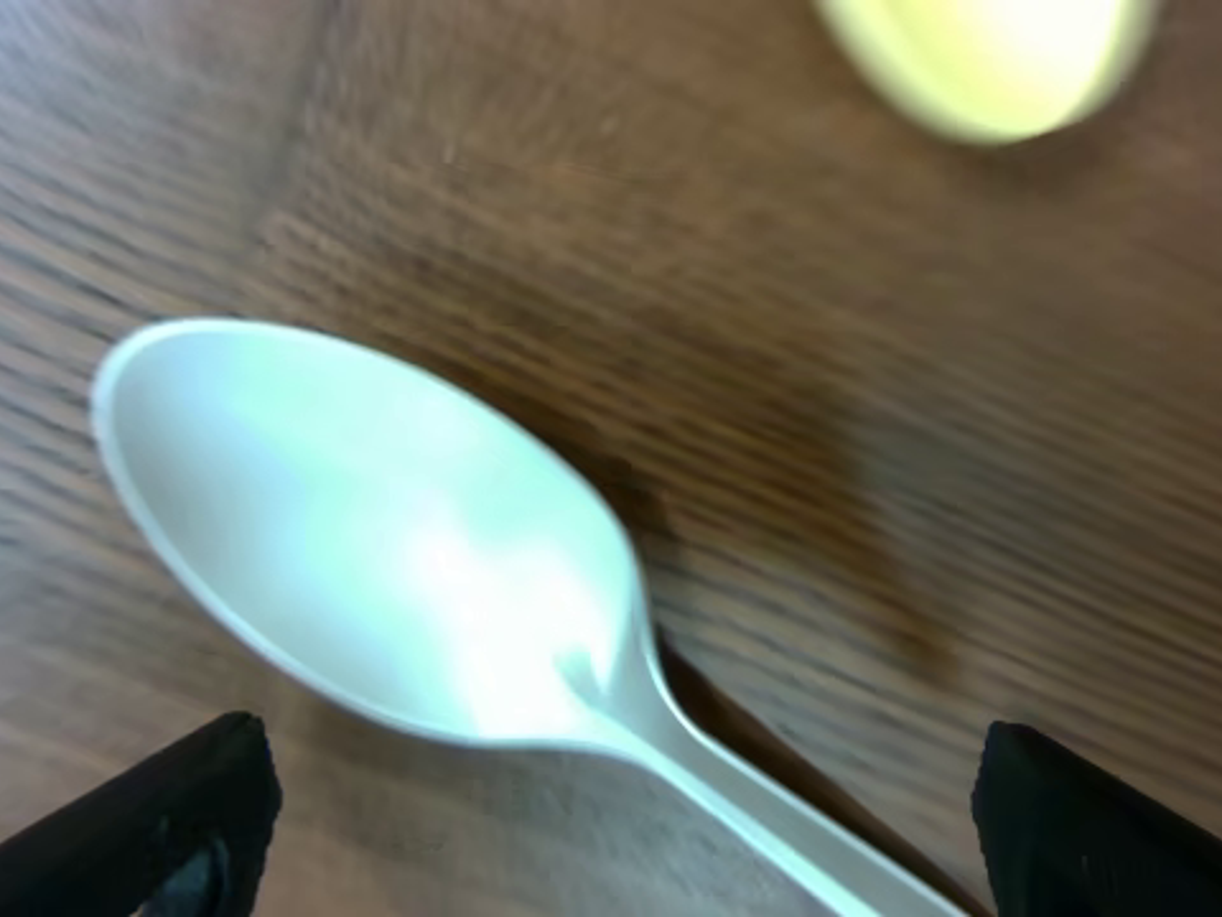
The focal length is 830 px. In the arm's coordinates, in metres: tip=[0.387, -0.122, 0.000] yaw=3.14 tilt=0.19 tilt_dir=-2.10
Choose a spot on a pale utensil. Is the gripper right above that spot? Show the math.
Pale utensil: pixel (385, 536)
Where the gripper would land: (621, 752)
Gap right in the picture ≈ -0.025 m
Gap up in the picture ≈ 0.027 m
Picture right, in the arm's axes = (cos(yaw), sin(yaw)) = (cos(3.14), sin(3.14)) = (-1.000, 0.002)
Picture up, in the arm's axes = (-sin(yaw), cos(yaw)) = (-0.002, -1.000)
Move = gap right × picture right + gap up × picture up = -0.025 × (-1.000, 0.002) + 0.027 × (-0.002, -1.000) = (0.025, -0.027) m
Goal = tip + move = (0.387, -0.122) + (0.025, -0.027) = (0.412, -0.149) m
Distance to move = √(0.025² + (-0.027)²) = 0.037 m
Lined up (within 0.02 m)? 0.037 ≥ 0.02, so no
